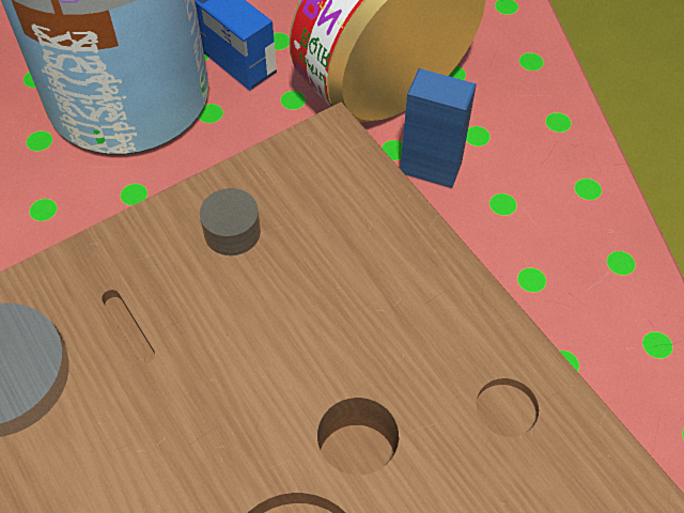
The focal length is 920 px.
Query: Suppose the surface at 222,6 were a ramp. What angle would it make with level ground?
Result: 0 deg
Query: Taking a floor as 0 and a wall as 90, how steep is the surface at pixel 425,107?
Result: 90 deg
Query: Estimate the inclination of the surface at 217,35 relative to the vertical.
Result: 0 deg
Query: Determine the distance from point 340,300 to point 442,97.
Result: 92 millimetres
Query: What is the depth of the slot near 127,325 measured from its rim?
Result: 5 millimetres
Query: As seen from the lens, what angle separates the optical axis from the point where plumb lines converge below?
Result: 32 deg
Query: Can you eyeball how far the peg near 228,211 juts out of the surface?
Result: 13 millimetres
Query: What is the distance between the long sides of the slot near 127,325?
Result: 6 millimetres
